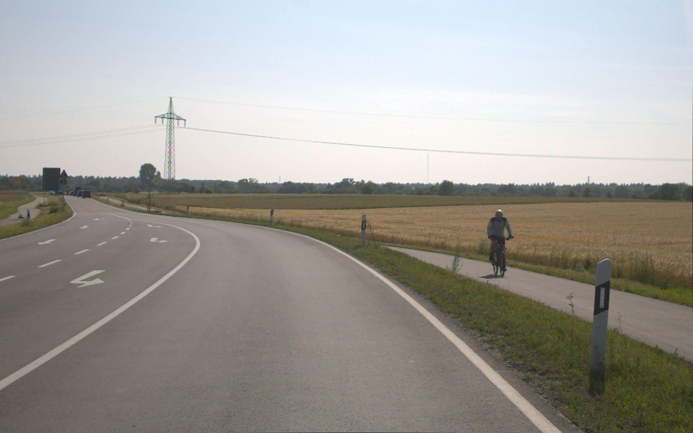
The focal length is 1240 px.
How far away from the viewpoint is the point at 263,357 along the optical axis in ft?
39.1

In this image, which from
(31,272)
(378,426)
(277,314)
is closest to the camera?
(378,426)

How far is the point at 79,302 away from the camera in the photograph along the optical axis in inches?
719

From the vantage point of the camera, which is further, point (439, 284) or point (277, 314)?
point (439, 284)

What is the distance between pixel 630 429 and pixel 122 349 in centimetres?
589

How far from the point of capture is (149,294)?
19.4 m

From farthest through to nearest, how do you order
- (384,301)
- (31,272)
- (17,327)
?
(31,272) > (384,301) > (17,327)

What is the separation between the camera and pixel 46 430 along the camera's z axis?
824 centimetres

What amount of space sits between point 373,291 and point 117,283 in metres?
4.89

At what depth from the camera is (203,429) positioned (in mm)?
8261

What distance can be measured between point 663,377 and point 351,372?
2.70m

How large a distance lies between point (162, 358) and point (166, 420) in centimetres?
336

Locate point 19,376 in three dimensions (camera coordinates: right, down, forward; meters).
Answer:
(-2.80, 1.41, 10.63)

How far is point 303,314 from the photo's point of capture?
16.2m

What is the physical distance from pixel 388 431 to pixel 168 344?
5273 mm

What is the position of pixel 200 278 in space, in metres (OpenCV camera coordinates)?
(-2.67, 1.22, 23.02)

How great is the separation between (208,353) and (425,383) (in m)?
2.77

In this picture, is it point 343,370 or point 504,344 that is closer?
point 343,370

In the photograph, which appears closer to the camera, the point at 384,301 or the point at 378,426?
the point at 378,426

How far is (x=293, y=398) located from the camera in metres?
9.42

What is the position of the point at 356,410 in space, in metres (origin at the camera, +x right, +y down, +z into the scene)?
(0.08, 1.41, 8.86)

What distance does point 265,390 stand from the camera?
1003 cm

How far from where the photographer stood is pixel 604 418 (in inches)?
338
